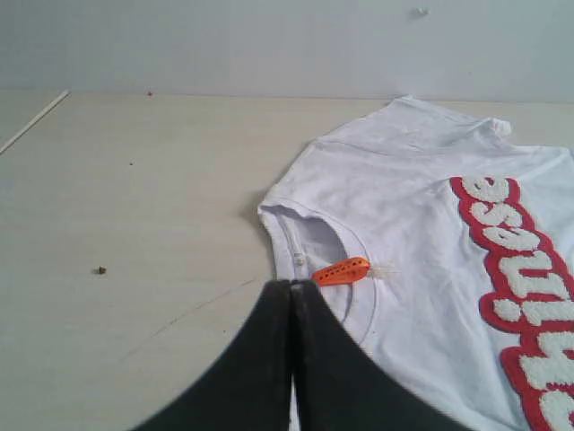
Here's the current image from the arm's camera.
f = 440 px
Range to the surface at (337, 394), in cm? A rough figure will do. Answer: The surface at (337, 394) sits about 7cm away.
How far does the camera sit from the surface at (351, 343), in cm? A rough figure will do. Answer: It's roughly 8cm from the lens.
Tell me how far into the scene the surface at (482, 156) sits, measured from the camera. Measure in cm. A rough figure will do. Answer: Roughly 52cm from the viewpoint.
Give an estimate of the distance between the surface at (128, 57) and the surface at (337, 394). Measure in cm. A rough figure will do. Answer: Around 66cm.
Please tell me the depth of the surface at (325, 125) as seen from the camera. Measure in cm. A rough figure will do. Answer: Roughly 60cm from the viewpoint.
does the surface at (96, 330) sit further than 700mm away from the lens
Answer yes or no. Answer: no
